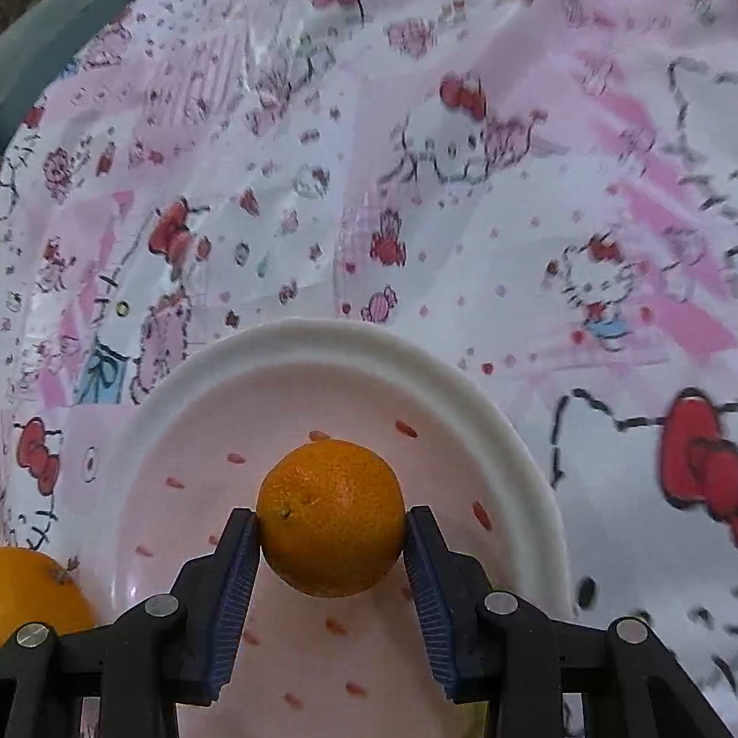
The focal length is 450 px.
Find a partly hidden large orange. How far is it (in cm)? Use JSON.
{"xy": [331, 508], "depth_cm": 11.0}
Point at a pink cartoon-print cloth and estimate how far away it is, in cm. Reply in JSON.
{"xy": [626, 170], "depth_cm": 11.9}
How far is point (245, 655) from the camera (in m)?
0.157
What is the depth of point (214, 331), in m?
0.196
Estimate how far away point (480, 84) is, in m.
0.148
